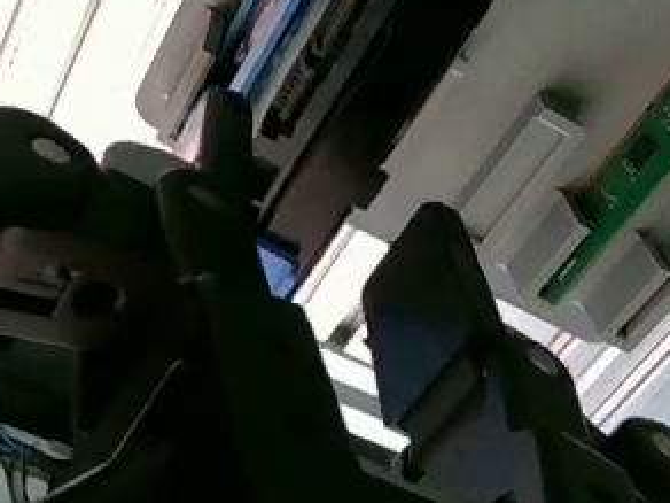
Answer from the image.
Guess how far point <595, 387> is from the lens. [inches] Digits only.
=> 15
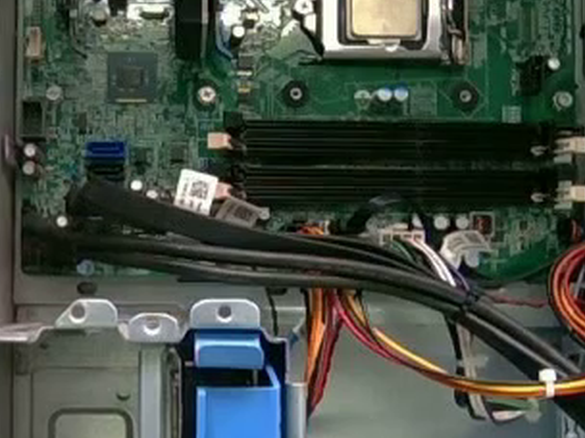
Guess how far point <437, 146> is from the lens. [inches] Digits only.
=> 14
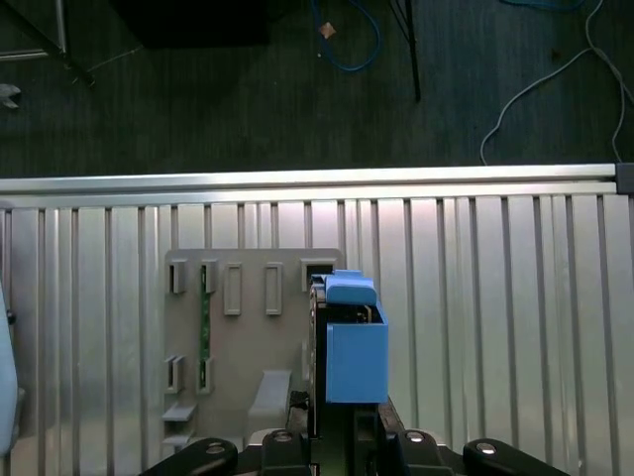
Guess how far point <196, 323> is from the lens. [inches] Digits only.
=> 18
